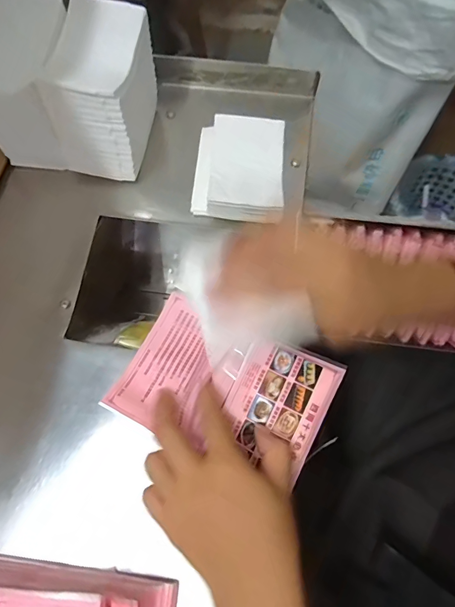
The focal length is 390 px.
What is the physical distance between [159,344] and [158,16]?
1.322 meters

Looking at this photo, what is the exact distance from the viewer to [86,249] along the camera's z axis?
1.199 feet

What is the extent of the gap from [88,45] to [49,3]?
4.9 cm

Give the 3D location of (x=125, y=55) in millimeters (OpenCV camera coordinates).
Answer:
(-86, -204, 332)

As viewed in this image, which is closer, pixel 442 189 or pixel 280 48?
pixel 280 48

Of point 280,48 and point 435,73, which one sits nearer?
point 435,73

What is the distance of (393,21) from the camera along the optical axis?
2.134ft

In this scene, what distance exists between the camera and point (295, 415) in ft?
0.961

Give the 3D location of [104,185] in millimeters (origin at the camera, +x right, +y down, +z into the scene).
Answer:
(-121, -114, 383)

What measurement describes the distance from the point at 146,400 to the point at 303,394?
125mm

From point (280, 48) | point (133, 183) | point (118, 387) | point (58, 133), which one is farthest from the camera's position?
point (280, 48)

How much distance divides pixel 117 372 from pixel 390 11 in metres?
0.691

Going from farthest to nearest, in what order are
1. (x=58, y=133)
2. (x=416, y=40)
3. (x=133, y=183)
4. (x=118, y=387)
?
(x=416, y=40)
(x=133, y=183)
(x=58, y=133)
(x=118, y=387)

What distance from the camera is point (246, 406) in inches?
11.75

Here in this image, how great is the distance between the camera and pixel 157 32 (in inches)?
50.73

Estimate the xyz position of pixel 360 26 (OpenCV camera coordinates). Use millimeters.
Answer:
(219, -457, 690)

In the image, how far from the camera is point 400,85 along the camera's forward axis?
707 mm

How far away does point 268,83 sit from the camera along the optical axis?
1.379ft

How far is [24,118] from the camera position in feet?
1.088

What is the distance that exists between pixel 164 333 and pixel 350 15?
670mm

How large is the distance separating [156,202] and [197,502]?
0.277 m

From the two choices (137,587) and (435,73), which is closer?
(137,587)

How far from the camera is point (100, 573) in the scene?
10.06 inches
